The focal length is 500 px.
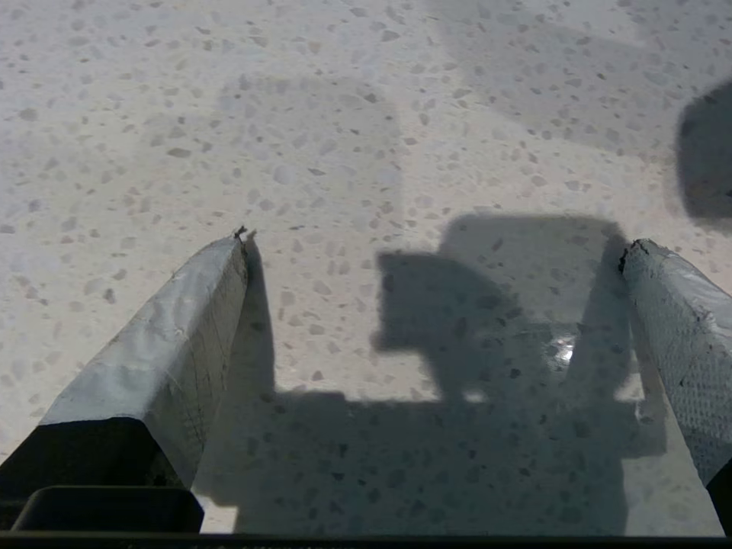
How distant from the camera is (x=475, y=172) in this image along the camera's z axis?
133 mm

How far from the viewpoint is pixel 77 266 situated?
0.132 m

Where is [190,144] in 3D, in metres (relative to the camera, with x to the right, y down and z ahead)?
(-0.048, -0.035, 0.138)

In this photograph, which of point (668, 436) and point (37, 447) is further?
point (668, 436)

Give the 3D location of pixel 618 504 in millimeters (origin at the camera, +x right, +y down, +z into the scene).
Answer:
(61, 55, 114)

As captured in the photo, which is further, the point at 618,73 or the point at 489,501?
the point at 618,73

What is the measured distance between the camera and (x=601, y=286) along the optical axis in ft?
0.412

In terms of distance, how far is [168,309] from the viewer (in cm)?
9.8

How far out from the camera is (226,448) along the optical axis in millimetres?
121

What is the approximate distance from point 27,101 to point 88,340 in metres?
0.070

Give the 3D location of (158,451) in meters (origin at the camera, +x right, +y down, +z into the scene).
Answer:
(-0.033, 0.028, 0.081)

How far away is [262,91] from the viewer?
140 mm

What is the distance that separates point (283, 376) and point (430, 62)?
0.095m

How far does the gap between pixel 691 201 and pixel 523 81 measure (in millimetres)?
56

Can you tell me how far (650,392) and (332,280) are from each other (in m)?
0.085

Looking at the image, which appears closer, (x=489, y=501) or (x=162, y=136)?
(x=489, y=501)

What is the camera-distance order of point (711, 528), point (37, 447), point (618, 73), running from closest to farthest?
point (37, 447)
point (711, 528)
point (618, 73)

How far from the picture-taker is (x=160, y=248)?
132mm

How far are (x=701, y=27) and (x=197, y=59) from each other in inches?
5.76

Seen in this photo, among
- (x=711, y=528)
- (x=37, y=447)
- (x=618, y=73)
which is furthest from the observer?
(x=618, y=73)

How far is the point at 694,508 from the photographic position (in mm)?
113

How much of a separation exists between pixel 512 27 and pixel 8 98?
5.64 inches

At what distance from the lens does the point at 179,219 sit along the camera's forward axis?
5.27 inches
